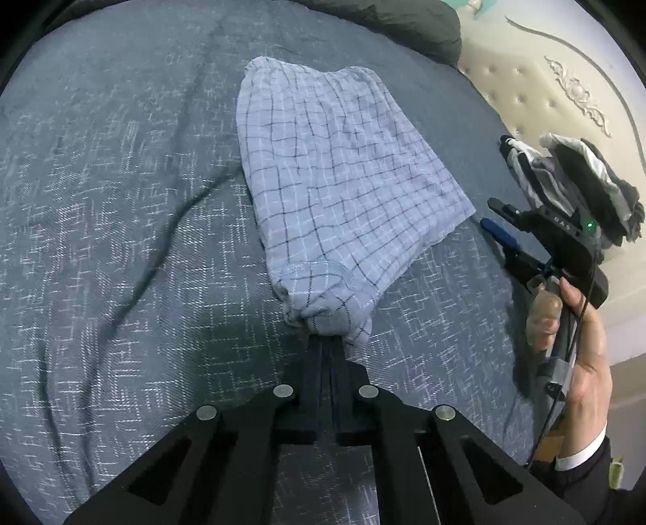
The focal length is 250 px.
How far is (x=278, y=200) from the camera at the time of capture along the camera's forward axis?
0.15 metres

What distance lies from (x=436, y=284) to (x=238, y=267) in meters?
0.15

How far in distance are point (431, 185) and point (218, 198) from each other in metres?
0.20

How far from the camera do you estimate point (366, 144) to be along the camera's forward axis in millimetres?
207

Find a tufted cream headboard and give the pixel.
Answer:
(537, 93)

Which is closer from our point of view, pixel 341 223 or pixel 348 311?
pixel 348 311

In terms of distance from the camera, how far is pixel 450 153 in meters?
0.31

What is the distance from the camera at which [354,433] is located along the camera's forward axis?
2.44 inches

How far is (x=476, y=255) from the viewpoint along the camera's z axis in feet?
0.78

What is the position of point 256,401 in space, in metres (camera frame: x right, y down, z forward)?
(-0.021, 0.039, 0.069)

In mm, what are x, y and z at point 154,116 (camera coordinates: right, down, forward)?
(-127, -119, 125)

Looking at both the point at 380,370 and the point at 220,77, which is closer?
the point at 380,370

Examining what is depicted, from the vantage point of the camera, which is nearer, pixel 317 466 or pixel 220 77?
pixel 317 466

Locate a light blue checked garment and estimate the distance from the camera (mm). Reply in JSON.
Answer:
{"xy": [343, 170], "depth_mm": 184}

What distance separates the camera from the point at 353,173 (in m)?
0.19

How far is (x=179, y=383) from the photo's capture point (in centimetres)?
10.0

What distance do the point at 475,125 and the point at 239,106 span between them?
61.5 centimetres

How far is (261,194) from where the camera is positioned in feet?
0.47

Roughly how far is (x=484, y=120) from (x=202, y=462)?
887 millimetres
